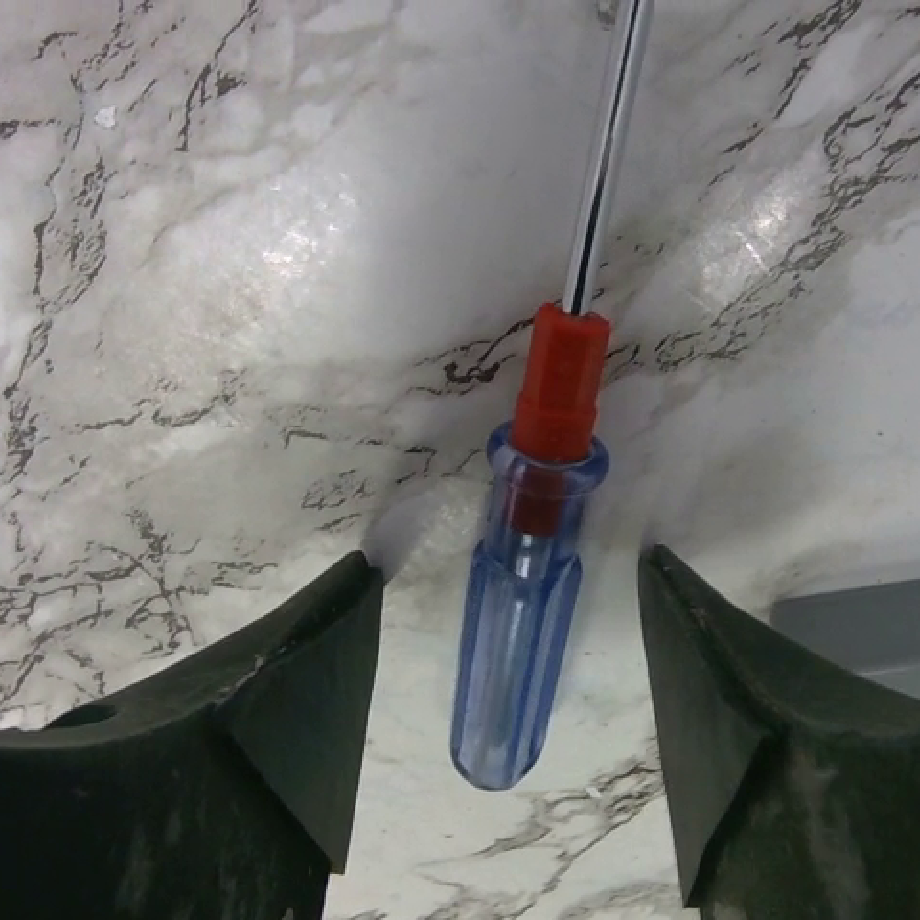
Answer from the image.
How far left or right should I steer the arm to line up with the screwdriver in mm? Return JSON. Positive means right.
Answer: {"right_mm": 7}
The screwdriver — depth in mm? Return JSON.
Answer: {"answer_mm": 124}
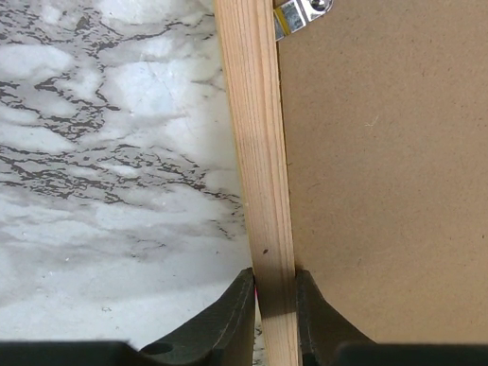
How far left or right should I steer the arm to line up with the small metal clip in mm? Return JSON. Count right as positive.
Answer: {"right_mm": 6}
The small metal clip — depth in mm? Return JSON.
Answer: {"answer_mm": 109}
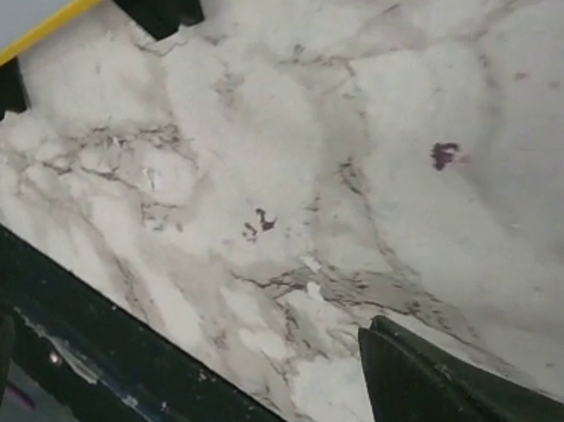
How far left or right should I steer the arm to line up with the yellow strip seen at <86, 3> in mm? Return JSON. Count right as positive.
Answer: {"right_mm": -41}
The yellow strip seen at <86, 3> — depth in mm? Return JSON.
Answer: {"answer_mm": 234}
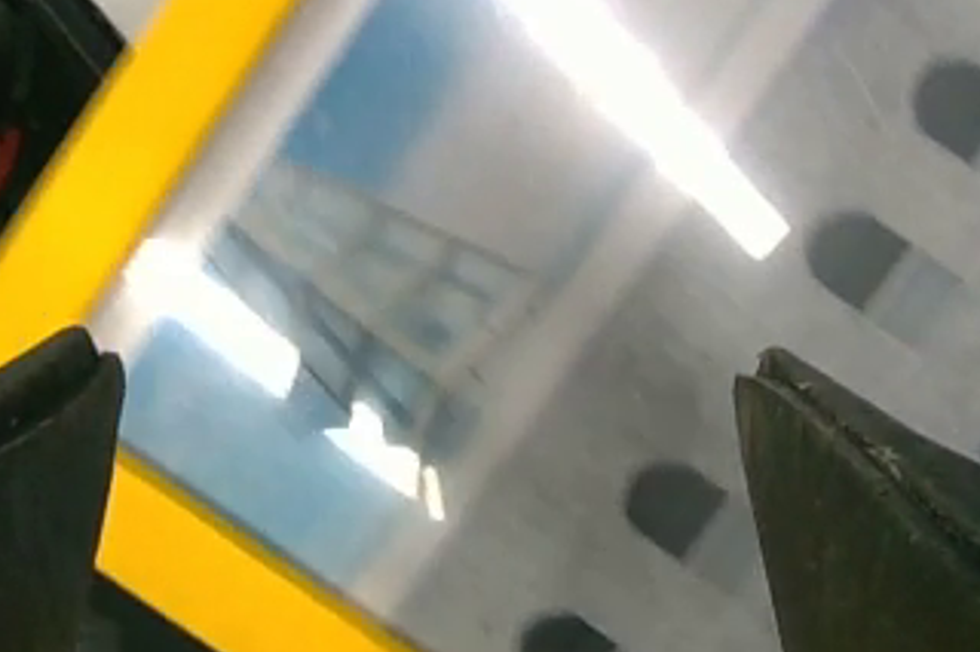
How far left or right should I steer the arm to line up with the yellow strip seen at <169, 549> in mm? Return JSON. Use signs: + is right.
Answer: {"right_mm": -53}
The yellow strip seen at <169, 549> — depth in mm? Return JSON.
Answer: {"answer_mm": 238}
